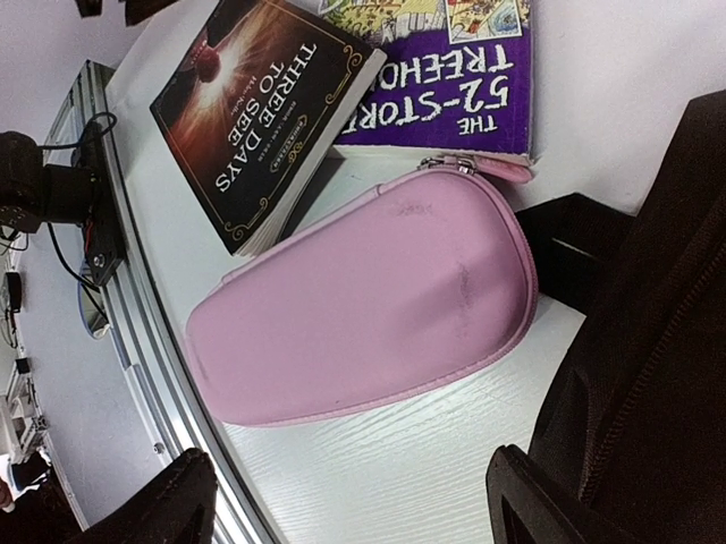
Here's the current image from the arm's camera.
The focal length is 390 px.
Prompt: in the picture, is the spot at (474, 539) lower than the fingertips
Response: Yes.

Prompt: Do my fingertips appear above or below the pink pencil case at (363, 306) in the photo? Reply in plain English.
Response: The fingertips appear below the pink pencil case at (363, 306) in the photo.

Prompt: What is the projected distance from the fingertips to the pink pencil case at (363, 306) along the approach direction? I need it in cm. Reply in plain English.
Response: The approach depth from the fingertips to the pink pencil case at (363, 306) is about 9.1 cm.

